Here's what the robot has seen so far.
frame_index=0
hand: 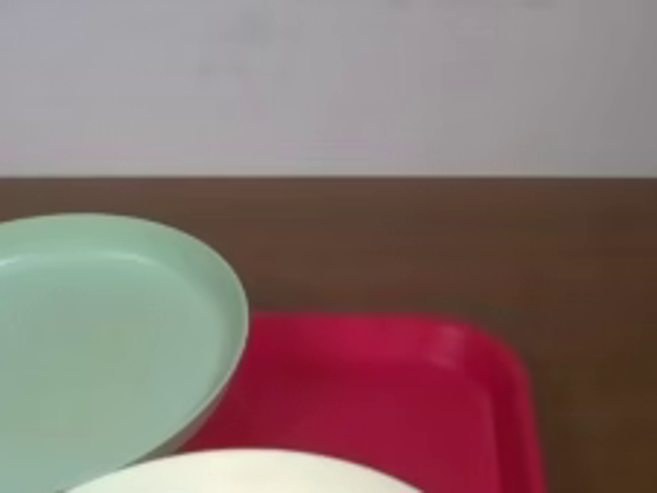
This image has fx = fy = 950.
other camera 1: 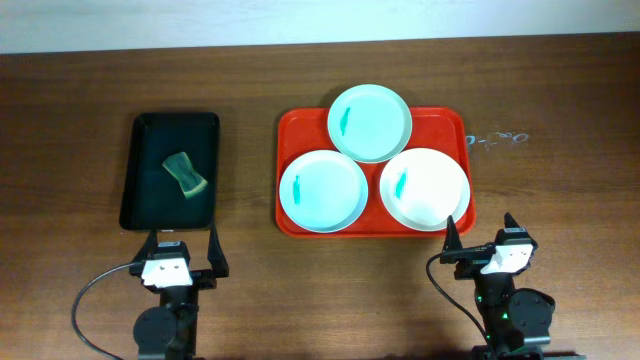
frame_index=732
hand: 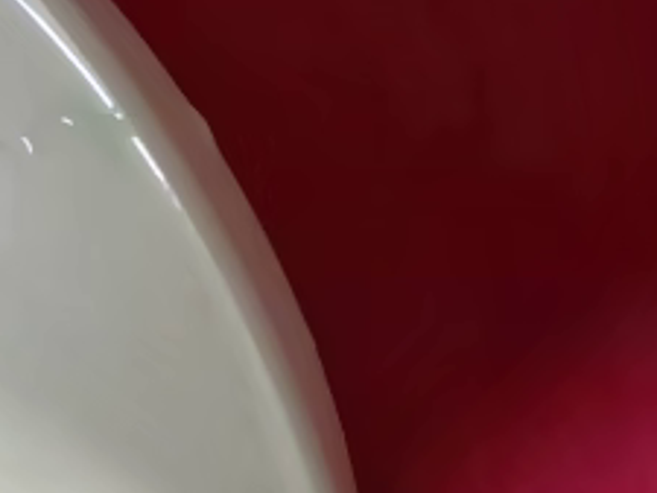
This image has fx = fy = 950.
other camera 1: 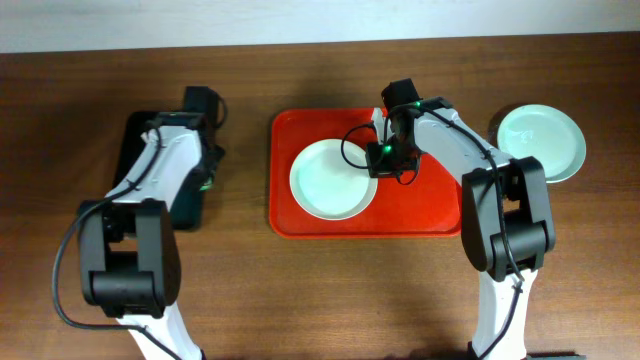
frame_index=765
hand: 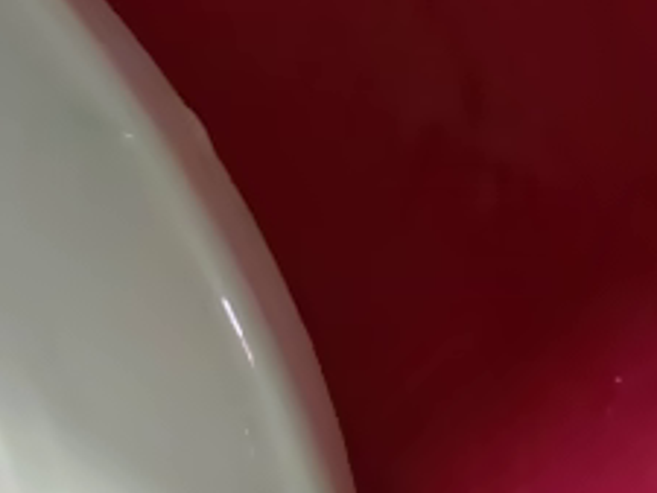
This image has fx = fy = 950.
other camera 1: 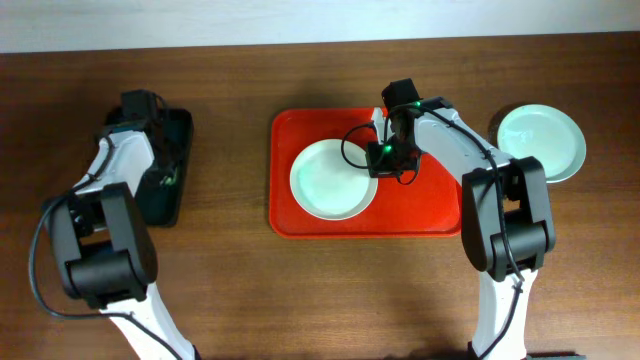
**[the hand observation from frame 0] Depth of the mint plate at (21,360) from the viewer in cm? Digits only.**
43.8

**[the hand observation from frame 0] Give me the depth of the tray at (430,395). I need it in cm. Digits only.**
41.1

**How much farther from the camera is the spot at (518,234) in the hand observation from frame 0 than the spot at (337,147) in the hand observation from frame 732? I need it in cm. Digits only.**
46.2

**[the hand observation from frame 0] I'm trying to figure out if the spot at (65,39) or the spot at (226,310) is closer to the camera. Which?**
spot at (226,310)

